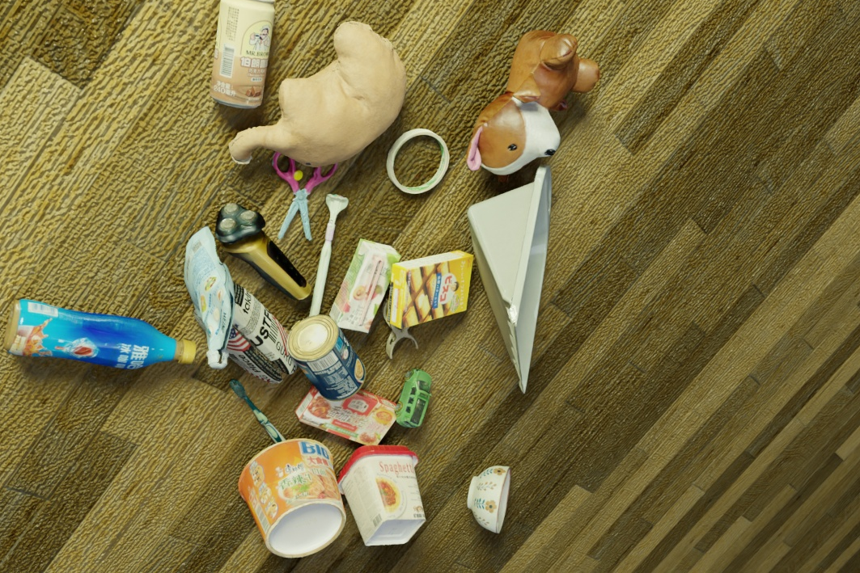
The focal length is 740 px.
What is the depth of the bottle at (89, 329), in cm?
90.1
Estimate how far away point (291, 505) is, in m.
1.040
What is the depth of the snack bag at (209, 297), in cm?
85.6
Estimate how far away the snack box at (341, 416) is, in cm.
112.4
